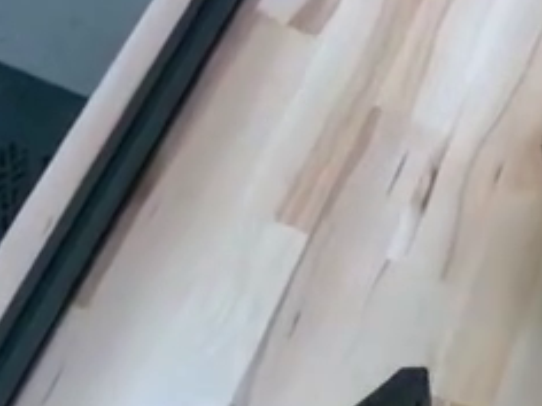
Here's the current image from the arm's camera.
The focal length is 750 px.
Question: Quick one: depth of pixel (99, 219)? Use mm. Roughly is fine.
Answer: 416 millimetres

Question: I want the depth gap: how far behind pixel (21, 157) is pixel (58, 67)? Use mm. Roughly is fine.
Answer: 661 millimetres

Question: distance camera pixel (145, 287)
Use mm. Roughly is fine.
Answer: 418 millimetres

Question: What depth does the camera see pixel (391, 83) at? Use mm. Roughly is fine.
Answer: 460 millimetres

Question: Find the depth of pixel (246, 216). Use mm. Roughly is fine.
Answer: 431 millimetres

Question: In this picture, how far from the camera is pixel (269, 345)? Use mm. Roughly is fine.
Answer: 407 millimetres

